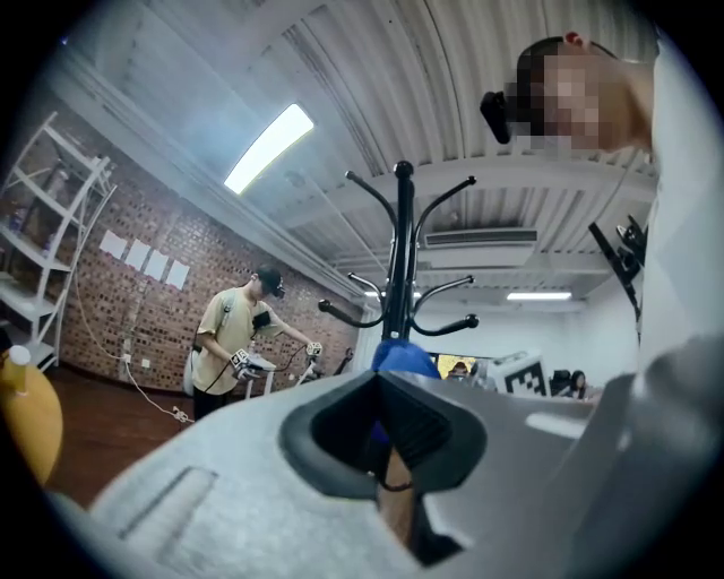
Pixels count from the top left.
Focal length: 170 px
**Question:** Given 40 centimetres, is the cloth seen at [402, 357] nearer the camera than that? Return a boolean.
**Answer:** true

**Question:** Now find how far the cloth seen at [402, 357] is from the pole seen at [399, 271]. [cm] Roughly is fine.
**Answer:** 16 centimetres

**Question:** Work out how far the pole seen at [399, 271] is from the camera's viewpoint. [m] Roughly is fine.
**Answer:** 0.30 metres

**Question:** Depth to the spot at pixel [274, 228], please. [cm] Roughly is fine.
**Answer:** 206 centimetres

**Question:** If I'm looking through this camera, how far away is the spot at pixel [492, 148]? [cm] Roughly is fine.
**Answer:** 101 centimetres

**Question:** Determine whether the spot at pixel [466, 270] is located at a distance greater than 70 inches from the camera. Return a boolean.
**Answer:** true

